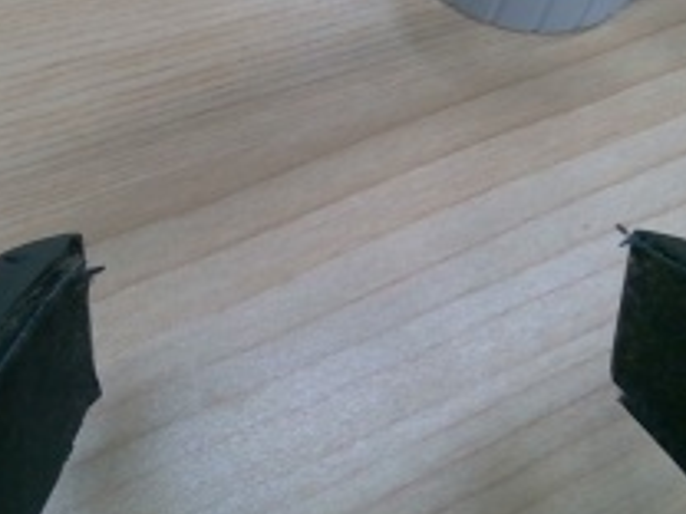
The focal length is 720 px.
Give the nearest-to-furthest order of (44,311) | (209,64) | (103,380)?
1. (44,311)
2. (103,380)
3. (209,64)

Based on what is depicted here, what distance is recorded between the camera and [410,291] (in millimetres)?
135

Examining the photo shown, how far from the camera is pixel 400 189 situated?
0.145m

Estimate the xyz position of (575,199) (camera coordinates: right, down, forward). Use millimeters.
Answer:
(47, -12, 150)

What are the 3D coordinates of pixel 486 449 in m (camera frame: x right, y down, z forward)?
(0.024, 0.032, 0.124)

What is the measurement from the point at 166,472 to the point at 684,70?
0.143 m

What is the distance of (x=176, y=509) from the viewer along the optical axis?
11.2 centimetres

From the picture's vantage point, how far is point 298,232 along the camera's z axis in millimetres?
137

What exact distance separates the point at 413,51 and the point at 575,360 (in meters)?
0.076

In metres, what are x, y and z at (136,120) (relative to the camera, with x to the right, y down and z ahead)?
(-0.043, -0.028, 0.144)

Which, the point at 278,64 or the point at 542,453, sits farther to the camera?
the point at 278,64

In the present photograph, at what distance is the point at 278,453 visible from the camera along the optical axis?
118 millimetres

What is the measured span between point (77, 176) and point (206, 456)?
0.060 m

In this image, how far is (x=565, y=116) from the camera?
0.159m

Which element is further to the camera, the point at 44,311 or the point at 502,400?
the point at 502,400

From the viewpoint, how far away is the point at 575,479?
0.407ft

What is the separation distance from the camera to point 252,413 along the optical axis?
0.121 meters

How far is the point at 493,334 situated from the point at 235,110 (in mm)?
68

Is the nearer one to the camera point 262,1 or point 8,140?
point 8,140

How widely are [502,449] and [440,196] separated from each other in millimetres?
50

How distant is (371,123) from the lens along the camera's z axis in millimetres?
151

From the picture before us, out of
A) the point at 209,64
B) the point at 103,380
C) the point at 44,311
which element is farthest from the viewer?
the point at 209,64

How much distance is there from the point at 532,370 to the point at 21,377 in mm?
90
